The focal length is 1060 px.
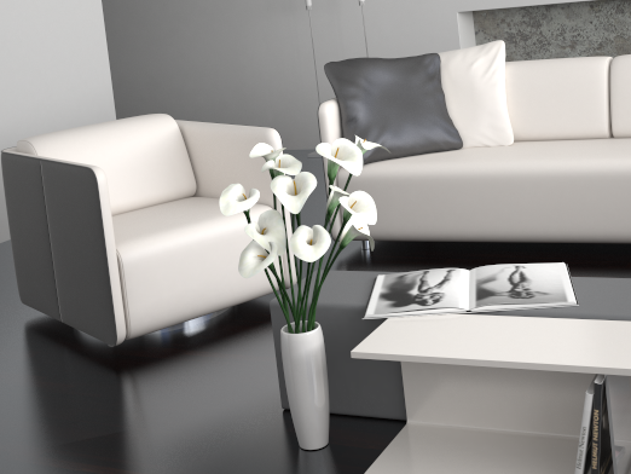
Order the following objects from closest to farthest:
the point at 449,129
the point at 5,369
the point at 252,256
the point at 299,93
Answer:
the point at 252,256 < the point at 5,369 < the point at 449,129 < the point at 299,93

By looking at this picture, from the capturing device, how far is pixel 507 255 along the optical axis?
14.3 ft

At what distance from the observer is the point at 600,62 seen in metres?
4.63

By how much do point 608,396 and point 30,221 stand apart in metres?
2.42

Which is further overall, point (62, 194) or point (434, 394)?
point (62, 194)

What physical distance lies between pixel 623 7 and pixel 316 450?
4503 mm

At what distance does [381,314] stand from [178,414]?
0.75 metres

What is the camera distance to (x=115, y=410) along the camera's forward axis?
10.8 ft

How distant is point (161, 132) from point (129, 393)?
51.5 inches

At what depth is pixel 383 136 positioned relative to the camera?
4.57 metres

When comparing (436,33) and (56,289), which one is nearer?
(56,289)

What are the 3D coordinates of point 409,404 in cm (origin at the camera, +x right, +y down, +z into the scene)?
(25, 43, 291)

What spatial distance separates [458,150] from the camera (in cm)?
467

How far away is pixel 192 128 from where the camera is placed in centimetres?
437

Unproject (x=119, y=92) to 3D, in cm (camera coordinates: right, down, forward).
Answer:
(-152, -111, 817)

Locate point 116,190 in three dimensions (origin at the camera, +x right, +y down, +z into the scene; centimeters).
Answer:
(-78, -18, 420)

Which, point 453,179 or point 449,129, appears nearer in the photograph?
point 453,179

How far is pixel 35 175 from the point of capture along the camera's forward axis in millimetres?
3936

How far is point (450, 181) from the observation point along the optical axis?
4347 mm

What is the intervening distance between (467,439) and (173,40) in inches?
219

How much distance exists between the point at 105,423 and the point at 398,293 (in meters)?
0.94

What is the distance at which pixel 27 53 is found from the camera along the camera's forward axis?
5767 millimetres

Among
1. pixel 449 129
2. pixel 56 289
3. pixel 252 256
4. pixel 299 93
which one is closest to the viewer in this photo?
pixel 252 256
